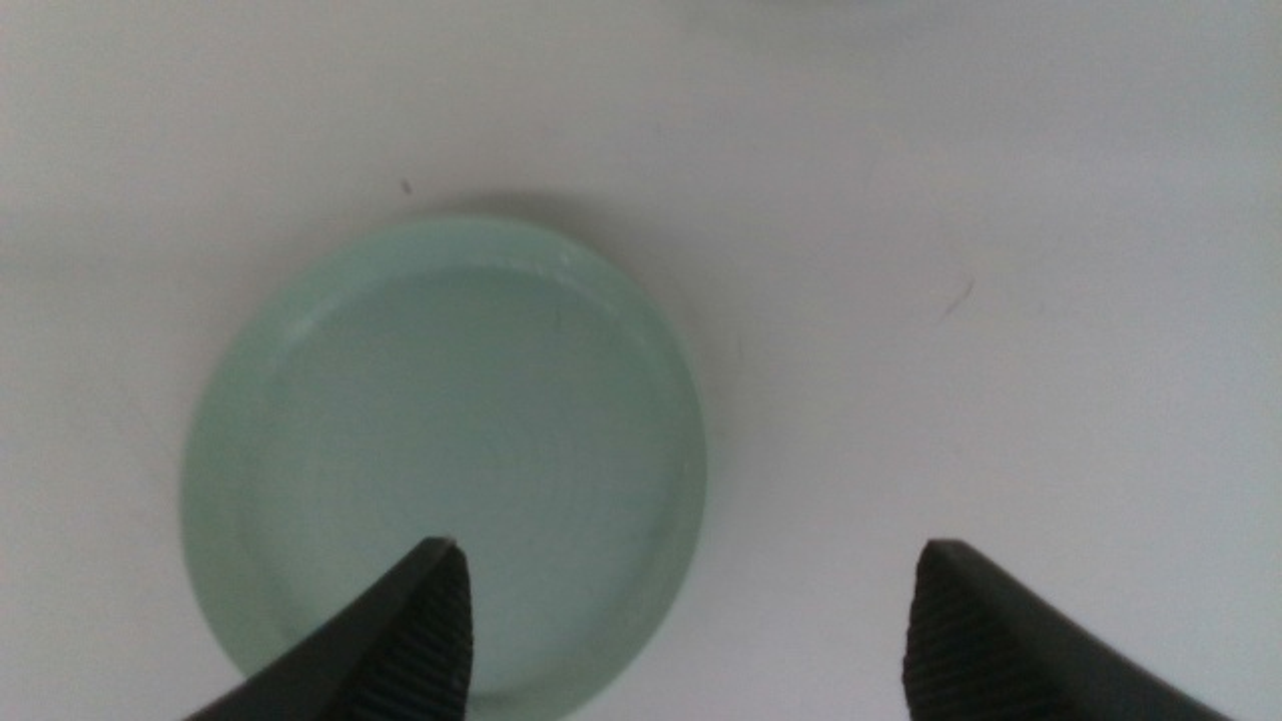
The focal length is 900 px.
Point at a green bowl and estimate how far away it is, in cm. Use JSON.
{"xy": [451, 397], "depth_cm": 32.9}
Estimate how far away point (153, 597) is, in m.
0.326
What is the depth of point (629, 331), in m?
0.325
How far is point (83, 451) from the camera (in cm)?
34.4
